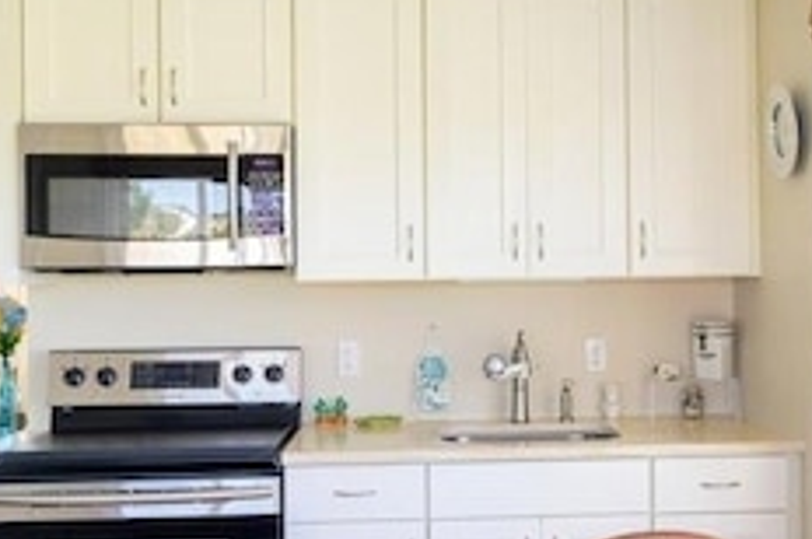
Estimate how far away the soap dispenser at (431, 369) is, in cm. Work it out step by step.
Endpoints: (431, 325), (431, 414)
Physical size ≈ 28.0 cm
Size in the image = 414 − 325 = 89 px
Focal length ≈ 1140 px
Distance = focal length × physical size / size in the image = 1140 × 28.0 / 89 = 358.7 cm
